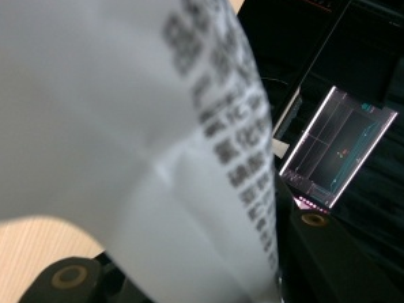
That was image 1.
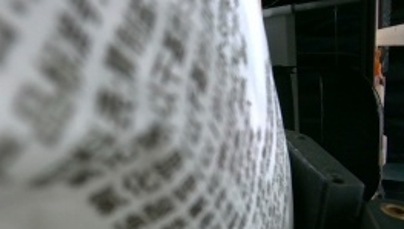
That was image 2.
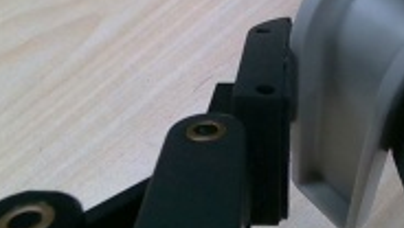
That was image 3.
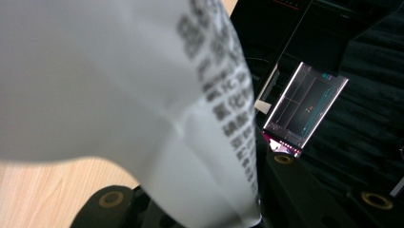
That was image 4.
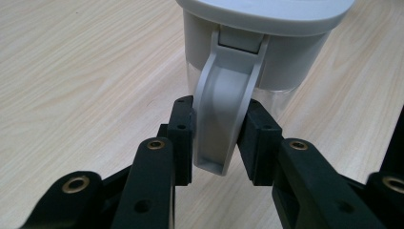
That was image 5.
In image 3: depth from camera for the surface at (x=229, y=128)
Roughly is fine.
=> 8 centimeters or so.
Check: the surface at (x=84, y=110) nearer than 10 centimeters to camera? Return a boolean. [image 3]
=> False
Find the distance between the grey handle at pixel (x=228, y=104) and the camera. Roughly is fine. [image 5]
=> Looks like 9 centimeters.
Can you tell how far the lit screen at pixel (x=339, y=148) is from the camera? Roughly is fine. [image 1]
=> About 146 centimeters.
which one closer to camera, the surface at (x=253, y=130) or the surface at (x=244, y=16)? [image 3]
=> The surface at (x=253, y=130) is closest.
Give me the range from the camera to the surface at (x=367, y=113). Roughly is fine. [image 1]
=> 143 centimeters, roughly.
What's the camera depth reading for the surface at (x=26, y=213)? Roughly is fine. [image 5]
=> Looks like 14 centimeters.
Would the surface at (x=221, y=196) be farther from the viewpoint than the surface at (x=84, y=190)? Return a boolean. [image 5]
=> True
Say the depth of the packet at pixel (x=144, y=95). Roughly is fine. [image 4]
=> It's about 5 centimeters away.
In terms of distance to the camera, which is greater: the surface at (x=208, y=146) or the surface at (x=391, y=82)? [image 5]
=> The surface at (x=391, y=82) is further.
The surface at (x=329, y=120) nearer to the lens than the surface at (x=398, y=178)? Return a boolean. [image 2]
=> True
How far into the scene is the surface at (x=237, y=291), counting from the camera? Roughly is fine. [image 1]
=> It's roughly 7 centimeters from the lens.
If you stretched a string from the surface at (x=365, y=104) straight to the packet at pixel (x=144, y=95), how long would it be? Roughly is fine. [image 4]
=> About 269 centimeters, straight-line.
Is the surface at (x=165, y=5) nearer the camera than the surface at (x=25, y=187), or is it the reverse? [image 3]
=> The surface at (x=25, y=187), I think.
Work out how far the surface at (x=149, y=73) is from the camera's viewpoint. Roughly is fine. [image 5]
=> Approximately 21 centimeters.
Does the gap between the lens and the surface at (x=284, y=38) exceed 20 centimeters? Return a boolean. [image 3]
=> False
